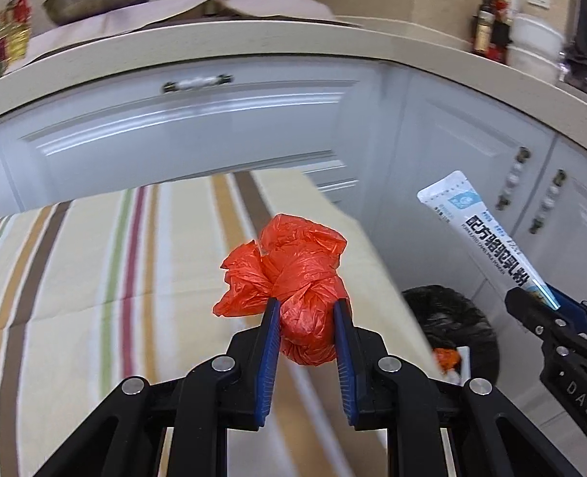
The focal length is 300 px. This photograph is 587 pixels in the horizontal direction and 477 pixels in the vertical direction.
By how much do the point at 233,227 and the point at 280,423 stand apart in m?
0.213

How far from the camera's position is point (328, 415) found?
17.7 cm

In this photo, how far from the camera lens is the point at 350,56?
0.515 meters

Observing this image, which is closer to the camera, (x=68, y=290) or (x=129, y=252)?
(x=68, y=290)

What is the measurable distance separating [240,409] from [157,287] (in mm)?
222

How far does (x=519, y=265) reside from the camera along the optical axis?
15.0cm

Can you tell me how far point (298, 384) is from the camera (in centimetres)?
19.5

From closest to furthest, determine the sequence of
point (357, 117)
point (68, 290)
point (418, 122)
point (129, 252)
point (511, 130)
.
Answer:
1. point (68, 290)
2. point (129, 252)
3. point (511, 130)
4. point (418, 122)
5. point (357, 117)

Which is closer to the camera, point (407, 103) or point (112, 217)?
point (112, 217)

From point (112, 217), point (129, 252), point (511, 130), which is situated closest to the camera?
point (129, 252)

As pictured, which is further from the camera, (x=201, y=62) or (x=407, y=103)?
(x=407, y=103)

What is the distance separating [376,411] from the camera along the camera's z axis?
6.3 centimetres

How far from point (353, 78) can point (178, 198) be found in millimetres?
436

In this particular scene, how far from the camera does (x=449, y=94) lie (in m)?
0.460

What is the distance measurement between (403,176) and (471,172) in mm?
193

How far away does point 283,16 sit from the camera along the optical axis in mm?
435

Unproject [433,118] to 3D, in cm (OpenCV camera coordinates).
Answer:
(27.7, -24.1, 51.8)

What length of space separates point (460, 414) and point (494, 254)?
0.467ft

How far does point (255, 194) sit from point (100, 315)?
9.34 inches

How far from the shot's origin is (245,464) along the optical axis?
0.147 m

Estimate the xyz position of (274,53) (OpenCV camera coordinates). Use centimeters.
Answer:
(-3.7, -32.4, 45.2)

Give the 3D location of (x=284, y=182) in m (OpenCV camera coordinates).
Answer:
(-0.013, -0.076, 0.405)

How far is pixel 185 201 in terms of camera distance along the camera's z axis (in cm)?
36.3
